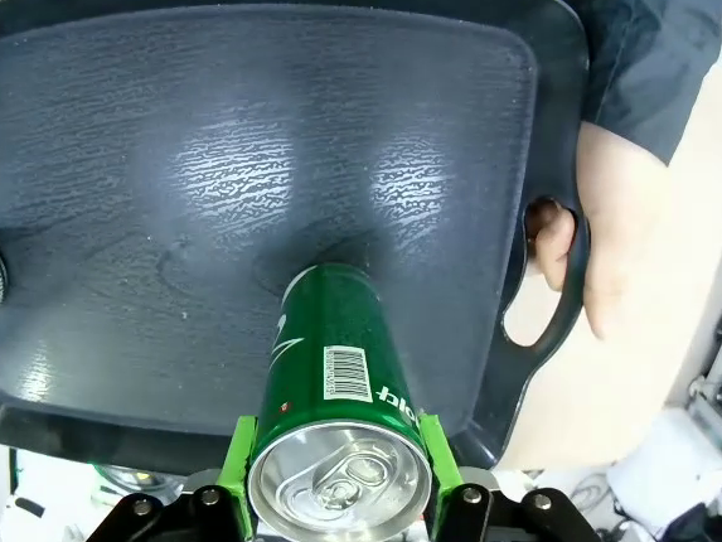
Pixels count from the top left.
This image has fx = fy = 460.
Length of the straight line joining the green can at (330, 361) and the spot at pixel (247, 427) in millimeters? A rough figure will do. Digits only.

31

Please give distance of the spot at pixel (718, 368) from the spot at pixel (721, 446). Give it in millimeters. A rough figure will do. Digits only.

352

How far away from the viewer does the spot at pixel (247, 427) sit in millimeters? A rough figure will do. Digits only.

122

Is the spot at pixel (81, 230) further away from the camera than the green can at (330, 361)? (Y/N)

Y.

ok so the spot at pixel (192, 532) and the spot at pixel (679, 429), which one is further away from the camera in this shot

spot at pixel (679, 429)

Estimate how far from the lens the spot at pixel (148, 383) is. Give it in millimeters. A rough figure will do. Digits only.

281

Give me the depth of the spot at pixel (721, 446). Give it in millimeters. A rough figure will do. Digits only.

1461

